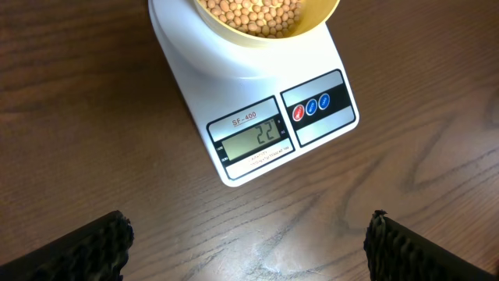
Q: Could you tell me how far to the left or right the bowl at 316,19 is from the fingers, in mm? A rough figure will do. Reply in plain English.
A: Estimate: 46 millimetres right.
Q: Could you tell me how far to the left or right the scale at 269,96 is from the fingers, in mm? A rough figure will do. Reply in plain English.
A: Estimate: 16 millimetres right.
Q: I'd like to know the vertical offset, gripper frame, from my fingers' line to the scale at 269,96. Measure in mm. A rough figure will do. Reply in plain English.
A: 8 millimetres up in the tool frame.
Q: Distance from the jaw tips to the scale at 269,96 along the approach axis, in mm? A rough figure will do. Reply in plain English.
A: Approximately 152 millimetres.
